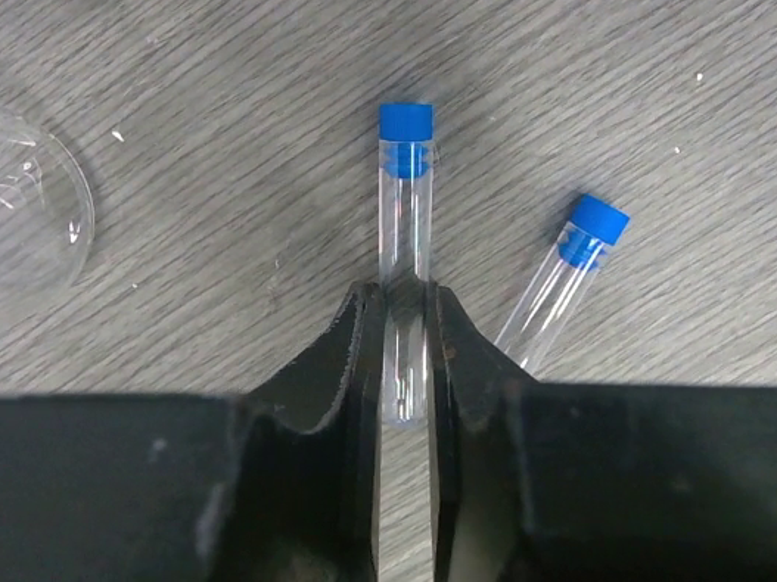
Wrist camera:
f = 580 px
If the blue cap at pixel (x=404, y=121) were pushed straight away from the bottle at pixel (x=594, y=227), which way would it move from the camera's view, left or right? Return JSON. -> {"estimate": "left"}
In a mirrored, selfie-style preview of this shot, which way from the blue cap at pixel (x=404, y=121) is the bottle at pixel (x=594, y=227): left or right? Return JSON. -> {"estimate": "left"}
